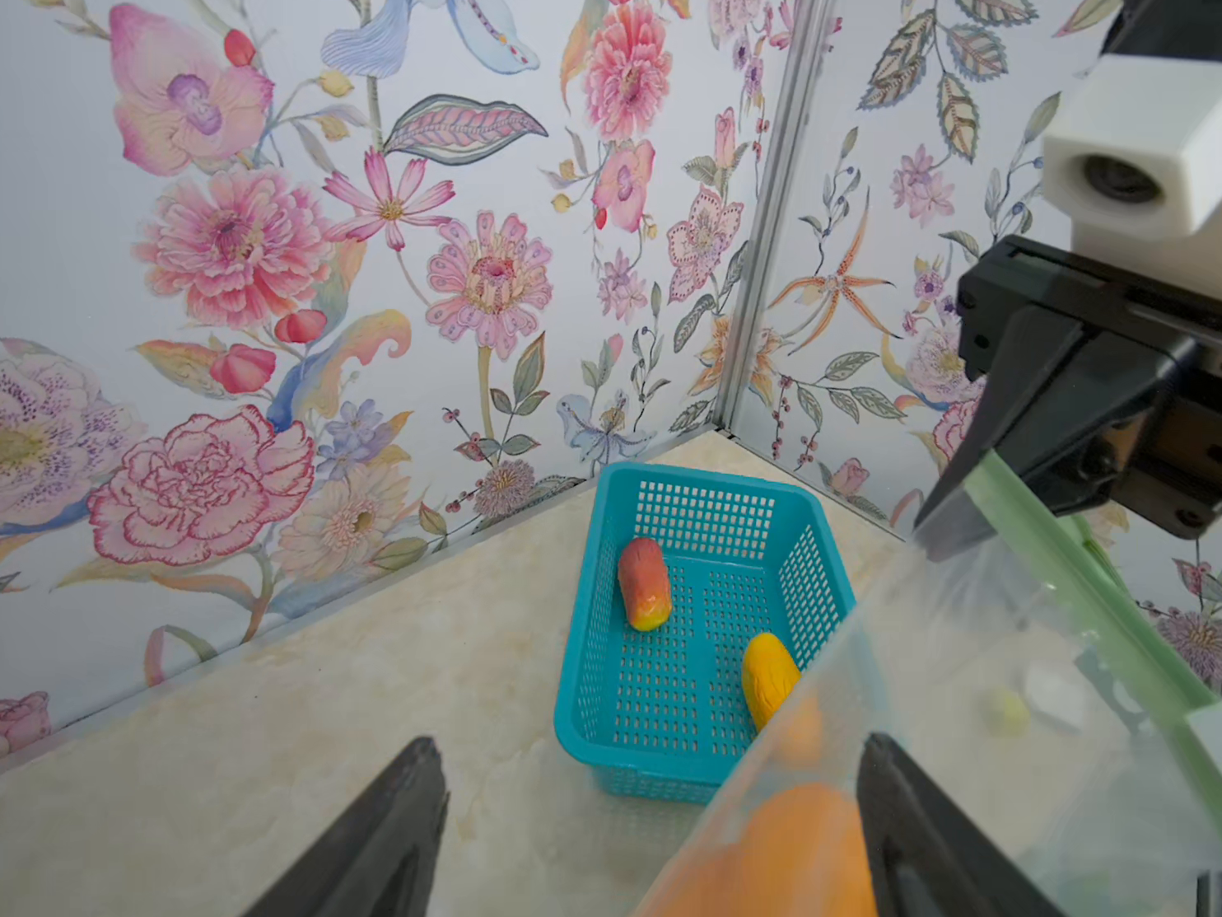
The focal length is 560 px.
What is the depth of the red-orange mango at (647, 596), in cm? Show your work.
Real size ≈ 10.3 cm
Edge pixels: (635, 538), (655, 629)
Size in pixels = √((655 - 635)² + (629 - 538)²) = 93 px
Depth = focal length · real size / size in pixels = 560 · 10.3 / 93 = 62.0 cm
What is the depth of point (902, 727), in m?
0.155
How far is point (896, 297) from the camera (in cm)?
79.6
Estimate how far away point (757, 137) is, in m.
0.801
